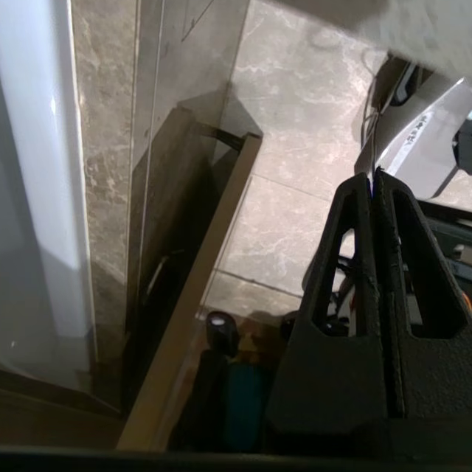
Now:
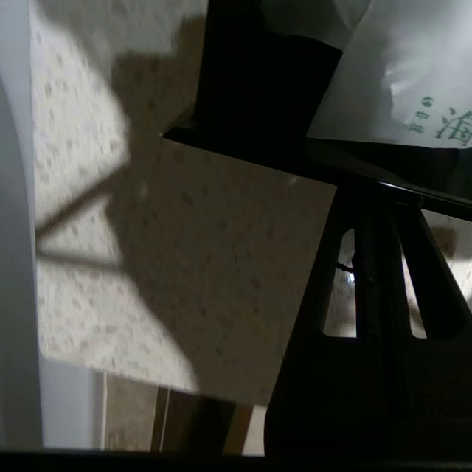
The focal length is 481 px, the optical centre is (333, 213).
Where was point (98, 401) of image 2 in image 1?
[64, 115]
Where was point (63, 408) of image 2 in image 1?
[26, 117]
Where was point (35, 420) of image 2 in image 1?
out of view
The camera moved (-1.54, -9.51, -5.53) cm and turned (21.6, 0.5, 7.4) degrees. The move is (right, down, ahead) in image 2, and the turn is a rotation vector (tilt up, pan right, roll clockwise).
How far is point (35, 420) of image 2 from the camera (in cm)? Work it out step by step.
Match in image 1: out of view, so can't triangulate
Estimated depth ≈ 57.6 cm
